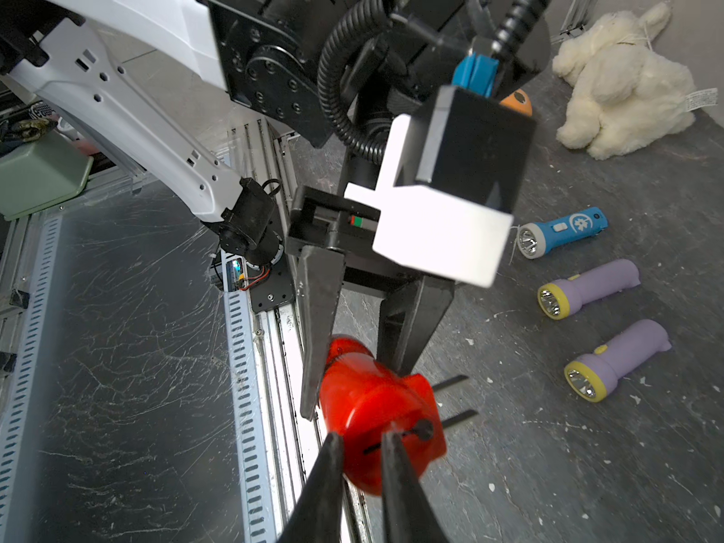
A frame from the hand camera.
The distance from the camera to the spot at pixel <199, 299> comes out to 51.7 centimeters.
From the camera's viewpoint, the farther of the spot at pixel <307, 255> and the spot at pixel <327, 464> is the spot at pixel <307, 255>.
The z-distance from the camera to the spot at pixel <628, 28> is 47.1 centimeters.
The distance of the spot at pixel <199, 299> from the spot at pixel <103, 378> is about 17.9 centimeters.
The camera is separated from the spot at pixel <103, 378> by 48.8 centimeters.
